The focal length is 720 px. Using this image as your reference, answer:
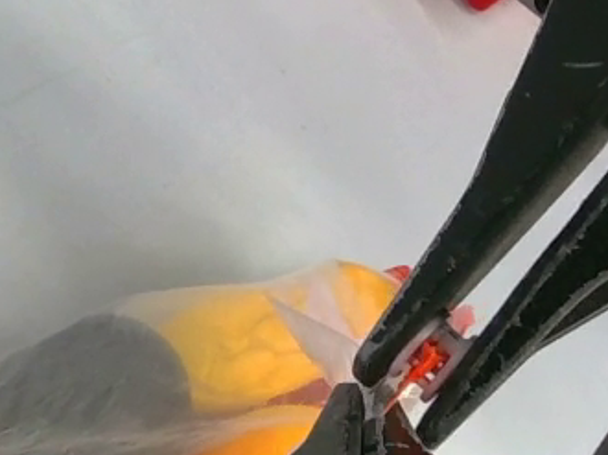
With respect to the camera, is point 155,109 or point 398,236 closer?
point 155,109

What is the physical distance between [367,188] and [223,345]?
14.0 centimetres

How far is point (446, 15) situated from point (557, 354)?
0.789 ft

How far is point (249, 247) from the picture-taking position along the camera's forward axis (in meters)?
0.389

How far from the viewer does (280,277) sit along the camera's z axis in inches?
15.37

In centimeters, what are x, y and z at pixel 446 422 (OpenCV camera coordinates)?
(2.8, 3.8, 13.6)

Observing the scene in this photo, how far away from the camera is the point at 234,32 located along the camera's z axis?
0.419 m

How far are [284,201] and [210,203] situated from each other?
42 millimetres

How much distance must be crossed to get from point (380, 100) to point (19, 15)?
0.202 m

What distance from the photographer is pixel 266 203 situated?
15.77 inches

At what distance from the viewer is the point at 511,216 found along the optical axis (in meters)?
0.117

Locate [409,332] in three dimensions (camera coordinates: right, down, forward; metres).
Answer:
(0.020, 0.019, 0.131)

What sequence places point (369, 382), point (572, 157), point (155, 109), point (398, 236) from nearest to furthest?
point (572, 157)
point (369, 382)
point (155, 109)
point (398, 236)

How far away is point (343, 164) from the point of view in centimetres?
42.9

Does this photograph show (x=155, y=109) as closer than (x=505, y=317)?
No

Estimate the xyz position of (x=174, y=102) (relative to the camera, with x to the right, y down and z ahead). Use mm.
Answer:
(-66, -64, 392)

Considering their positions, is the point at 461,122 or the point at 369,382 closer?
the point at 369,382

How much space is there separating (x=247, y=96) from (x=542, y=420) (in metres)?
0.273

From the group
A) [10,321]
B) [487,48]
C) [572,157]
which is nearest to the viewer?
[572,157]

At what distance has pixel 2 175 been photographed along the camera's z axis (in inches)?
13.59

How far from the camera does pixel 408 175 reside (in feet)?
1.471

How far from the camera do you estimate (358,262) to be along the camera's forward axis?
16.39 inches

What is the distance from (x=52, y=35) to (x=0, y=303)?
0.134 meters
